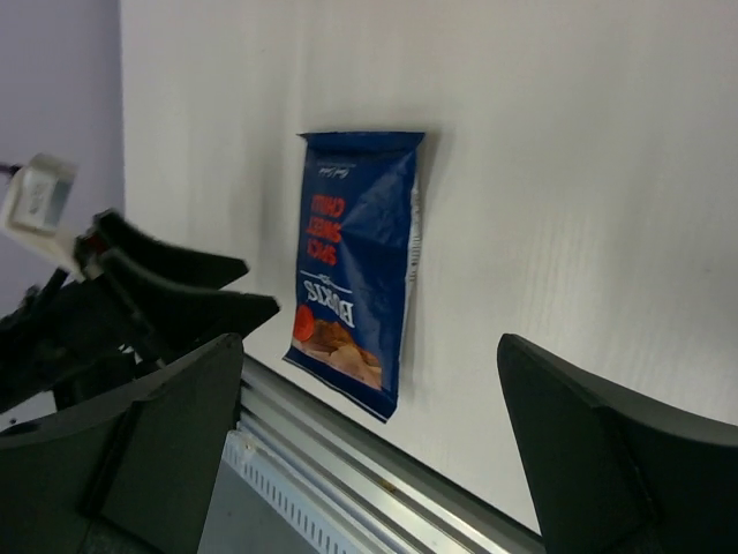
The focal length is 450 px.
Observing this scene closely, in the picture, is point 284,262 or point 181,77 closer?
point 284,262

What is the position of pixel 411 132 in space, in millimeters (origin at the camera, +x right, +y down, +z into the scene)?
(25, -100, 302)

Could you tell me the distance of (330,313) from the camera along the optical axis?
1.137 feet

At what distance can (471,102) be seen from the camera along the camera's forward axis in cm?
26.9

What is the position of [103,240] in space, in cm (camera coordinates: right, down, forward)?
(-19.4, -3.0, 32.2)

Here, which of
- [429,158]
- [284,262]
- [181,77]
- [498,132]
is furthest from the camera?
[181,77]

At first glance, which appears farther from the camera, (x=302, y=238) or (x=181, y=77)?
(x=181, y=77)

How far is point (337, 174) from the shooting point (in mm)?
316

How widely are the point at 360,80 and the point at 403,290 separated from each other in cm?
15.9

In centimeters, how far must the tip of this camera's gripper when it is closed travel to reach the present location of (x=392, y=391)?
16.7

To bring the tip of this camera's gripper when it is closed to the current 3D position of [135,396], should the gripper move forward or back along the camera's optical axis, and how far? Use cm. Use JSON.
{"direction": "back", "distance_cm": 5.9}

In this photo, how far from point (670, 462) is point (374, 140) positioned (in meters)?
0.27

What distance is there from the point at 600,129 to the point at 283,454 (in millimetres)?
395

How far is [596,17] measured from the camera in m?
0.22

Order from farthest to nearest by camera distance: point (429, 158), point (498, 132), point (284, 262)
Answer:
1. point (284, 262)
2. point (429, 158)
3. point (498, 132)

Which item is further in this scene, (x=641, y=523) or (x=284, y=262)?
(x=284, y=262)

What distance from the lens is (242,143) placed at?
448 millimetres

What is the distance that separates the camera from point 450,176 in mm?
285

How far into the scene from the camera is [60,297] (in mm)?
285

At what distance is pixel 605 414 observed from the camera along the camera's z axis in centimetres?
8.1

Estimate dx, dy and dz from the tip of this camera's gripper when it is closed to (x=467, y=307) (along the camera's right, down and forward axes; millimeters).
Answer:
(61, -3, 136)

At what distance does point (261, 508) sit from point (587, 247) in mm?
441

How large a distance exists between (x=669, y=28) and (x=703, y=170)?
0.07 m

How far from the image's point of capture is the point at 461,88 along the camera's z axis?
0.27m

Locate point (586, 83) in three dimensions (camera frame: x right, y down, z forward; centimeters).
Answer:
(10.7, -9.9, 22.4)

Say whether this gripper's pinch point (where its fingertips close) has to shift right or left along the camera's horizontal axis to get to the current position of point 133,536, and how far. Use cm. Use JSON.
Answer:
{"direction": "left", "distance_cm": 4.2}

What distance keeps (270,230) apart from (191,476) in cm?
33.9
